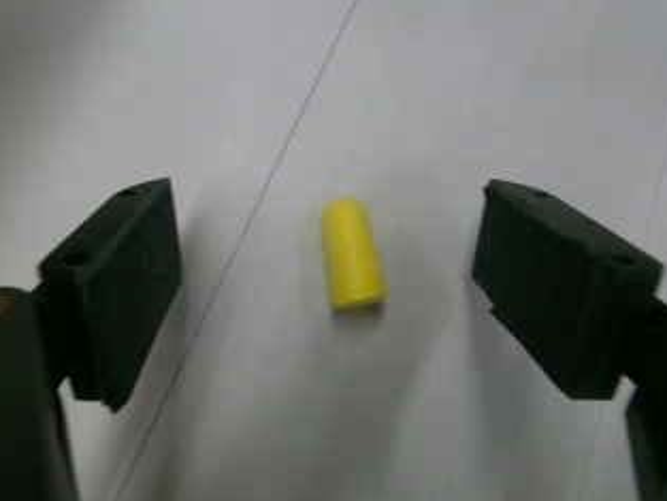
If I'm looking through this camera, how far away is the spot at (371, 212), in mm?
roughly 115 mm
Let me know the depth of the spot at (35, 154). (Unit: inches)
roughly 4.2 in
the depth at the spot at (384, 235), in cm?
roughly 11.4 cm
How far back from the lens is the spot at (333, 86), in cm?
roughly 12.1 cm
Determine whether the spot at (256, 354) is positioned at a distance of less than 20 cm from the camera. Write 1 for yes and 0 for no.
1
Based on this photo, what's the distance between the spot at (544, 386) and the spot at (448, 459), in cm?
roughly 2.8 cm
